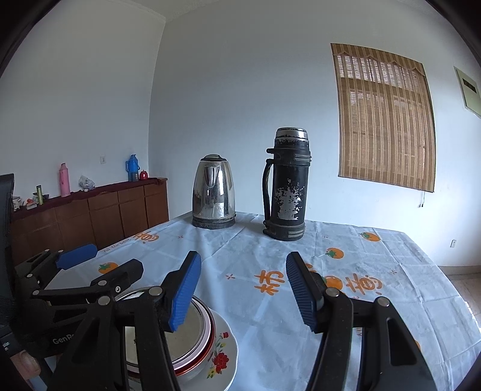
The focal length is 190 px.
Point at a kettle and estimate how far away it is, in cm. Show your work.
Pixel: (212, 193)
Edge pixels: (192, 191), (234, 191)
Span in pixels = 234 - 192 = 42 px
True span: about 14.8 cm
Distance from the camera = focal length * true span / span in pixels = 190 * 14.8 / 42 = 67.0 cm
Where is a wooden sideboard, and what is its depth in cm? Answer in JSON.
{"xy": [102, 216], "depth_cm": 157.8}
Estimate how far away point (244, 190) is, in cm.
201.1
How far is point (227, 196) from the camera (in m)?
0.640
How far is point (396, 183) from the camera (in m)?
1.344
